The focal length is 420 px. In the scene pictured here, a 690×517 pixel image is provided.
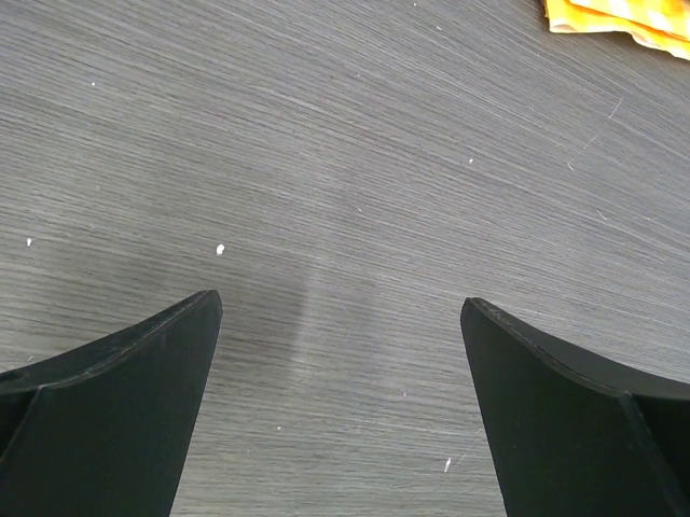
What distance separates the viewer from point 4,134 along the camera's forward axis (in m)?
0.180

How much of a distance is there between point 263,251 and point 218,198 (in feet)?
0.115

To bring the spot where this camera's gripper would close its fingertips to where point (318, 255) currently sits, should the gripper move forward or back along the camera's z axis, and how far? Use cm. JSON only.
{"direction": "forward", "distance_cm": 8.3}

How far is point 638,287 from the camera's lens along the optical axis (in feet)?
1.111

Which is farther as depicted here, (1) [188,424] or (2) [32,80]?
(2) [32,80]

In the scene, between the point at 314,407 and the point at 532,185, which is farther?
the point at 532,185

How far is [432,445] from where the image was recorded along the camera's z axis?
252mm

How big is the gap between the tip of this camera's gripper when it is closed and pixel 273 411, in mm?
97

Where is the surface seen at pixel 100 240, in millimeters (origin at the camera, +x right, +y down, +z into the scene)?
(-112, -8, 192)

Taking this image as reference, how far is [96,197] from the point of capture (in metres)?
0.192

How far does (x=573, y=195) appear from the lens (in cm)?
31.6

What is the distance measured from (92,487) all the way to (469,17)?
0.326 m

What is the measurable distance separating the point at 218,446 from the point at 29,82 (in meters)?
0.188

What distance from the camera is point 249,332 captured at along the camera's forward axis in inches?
8.46

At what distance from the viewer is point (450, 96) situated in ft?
0.909

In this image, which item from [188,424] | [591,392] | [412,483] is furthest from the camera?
[412,483]

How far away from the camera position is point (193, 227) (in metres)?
0.208

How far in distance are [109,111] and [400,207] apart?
6.33 inches

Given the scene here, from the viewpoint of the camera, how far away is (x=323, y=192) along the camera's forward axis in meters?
0.237

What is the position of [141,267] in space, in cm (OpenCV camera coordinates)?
(-9.6, 0.5, 19.8)

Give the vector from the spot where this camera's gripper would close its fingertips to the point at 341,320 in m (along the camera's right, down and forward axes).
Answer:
(0.000, 0.017, 0.086)

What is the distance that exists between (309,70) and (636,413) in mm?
229

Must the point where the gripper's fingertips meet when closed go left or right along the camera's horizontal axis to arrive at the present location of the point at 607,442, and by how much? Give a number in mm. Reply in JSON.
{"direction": "right", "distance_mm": 45}

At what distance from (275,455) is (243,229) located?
0.117 meters

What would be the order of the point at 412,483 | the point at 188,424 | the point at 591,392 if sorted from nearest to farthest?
the point at 591,392 → the point at 188,424 → the point at 412,483

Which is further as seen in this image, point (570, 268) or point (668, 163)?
point (668, 163)

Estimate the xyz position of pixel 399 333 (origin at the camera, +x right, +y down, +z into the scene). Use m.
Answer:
(0.031, 0.044, 0.249)
